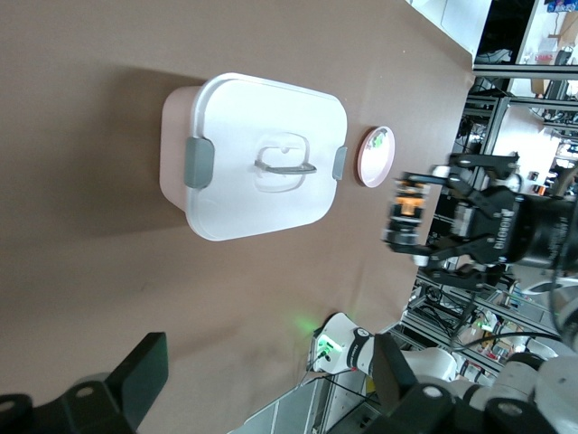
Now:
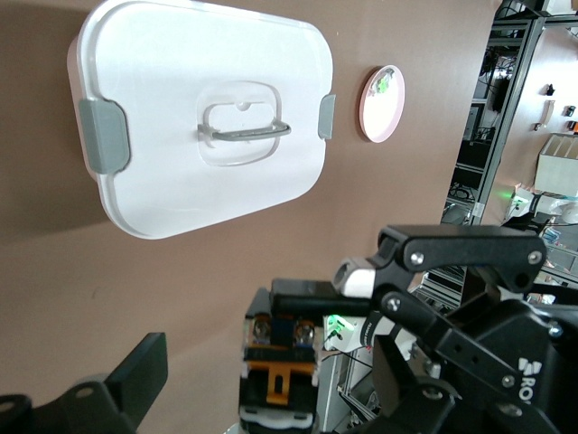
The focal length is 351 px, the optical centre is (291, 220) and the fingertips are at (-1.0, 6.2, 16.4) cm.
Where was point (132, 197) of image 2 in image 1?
[207, 206]
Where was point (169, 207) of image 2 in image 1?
[228, 217]
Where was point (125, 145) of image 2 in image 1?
[210, 170]
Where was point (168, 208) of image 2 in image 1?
[227, 218]
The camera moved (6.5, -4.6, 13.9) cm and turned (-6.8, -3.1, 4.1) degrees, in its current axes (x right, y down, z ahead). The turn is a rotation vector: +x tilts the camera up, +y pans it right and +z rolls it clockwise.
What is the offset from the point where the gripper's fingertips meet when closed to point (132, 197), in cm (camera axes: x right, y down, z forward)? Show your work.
Match in image 1: (207, 206)
Lens distortion: small
Without the rotation = (207, 206) rotated by (6.8, 3.1, -4.1) degrees = (224, 170)
Shift in x = 224 - 132 = 92 px
Pixels from centre = 224 - 291 = -67 px
Depth = (focal length × move right - pixels from centre × move ahead) / shift = (351 × 6.5 - (-67) × 13.9) / 92 = (2281.5 - (-931.3)) / 92 = 3212.8 / 92 = 34.9 cm
Right of the camera ≈ -16.0 cm
Down from the camera ≈ -2.3 cm
From the fingertips = (right, down, depth) - fingertips = (-16.0, -2.3, 34.9) - (-1.0, 6.2, 16.4) = (-15.0, -8.5, 18.5) cm
Between the fingers? no
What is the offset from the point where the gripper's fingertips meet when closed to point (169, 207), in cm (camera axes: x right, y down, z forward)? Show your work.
Match in image 1: (228, 217)
Lens distortion: small
Without the rotation = (228, 217) rotated by (6.8, 3.1, -4.1) degrees = (246, 179)
Shift in x = 246 - 169 = 77 px
Pixels from centre = 246 - 291 = -45 px
Depth = (focal length × move right - pixels from centre × move ahead) / shift = (351 × 6.5 - (-45) × 13.9) / 77 = (2281.5 - (-625.5)) / 77 = 2907 / 77 = 37.8 cm
Right of the camera = (x - centre x) × depth / focal length = (169 - 291) × 37.8 / 351 = -13.1 cm
Down from the camera = (y - centre y) × depth / focal length = (207 - 220) × 37.8 / 351 = -1.4 cm
From the fingertips = (right, down, depth) - fingertips = (-13.1, -1.4, 37.8) - (-1.0, 6.2, 16.4) = (-12.1, -7.6, 21.4) cm
Between the fingers? no
